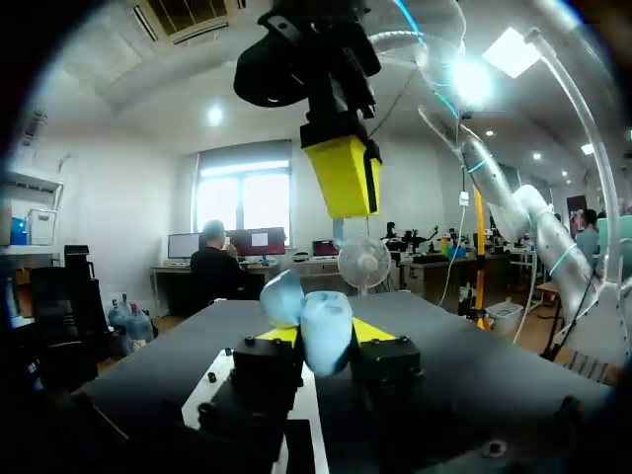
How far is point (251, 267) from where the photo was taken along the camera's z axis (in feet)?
6.829

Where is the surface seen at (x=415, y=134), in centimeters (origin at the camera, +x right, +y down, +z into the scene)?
(140.4, -166.3, 271.6)

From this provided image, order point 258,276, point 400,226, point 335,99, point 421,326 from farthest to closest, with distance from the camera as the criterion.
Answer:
point 400,226
point 258,276
point 421,326
point 335,99

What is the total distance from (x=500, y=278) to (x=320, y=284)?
6.463 feet

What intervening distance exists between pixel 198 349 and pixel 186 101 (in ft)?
8.324

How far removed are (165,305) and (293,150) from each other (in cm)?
286.9

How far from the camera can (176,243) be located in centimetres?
231.7

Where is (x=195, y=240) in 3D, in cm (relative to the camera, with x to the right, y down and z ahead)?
(-171.1, -1.4, 235.7)

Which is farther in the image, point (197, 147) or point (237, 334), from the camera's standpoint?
point (197, 147)

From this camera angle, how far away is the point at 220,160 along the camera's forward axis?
274.3cm

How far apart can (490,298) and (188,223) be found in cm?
390.1

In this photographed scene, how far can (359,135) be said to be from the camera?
84 mm

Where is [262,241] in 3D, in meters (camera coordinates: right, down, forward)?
(-0.751, -0.001, 2.410)

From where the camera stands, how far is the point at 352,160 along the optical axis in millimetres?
84

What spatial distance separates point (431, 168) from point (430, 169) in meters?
0.028

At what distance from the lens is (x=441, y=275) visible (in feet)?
4.624

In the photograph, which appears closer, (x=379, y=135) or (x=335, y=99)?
(x=335, y=99)

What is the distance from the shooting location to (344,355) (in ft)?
0.302

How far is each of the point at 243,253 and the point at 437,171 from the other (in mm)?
3019

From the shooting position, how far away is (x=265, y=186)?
9.389 feet

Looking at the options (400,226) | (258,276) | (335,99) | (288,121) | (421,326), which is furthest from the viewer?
(400,226)

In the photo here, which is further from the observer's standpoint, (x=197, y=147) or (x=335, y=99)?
(x=197, y=147)

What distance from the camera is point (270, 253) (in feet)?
7.873
